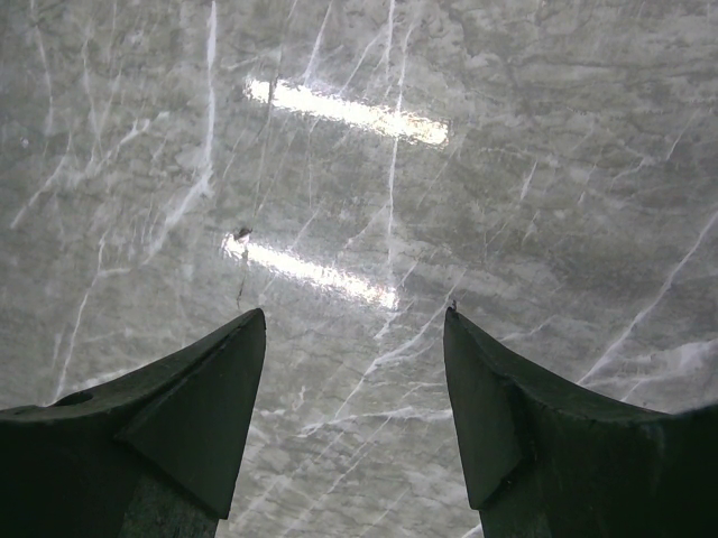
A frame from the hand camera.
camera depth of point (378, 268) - 23.6 centimetres
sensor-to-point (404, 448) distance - 25.8 centimetres
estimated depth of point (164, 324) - 29.3 centimetres
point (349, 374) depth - 25.7 centimetres
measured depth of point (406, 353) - 24.3 centimetres
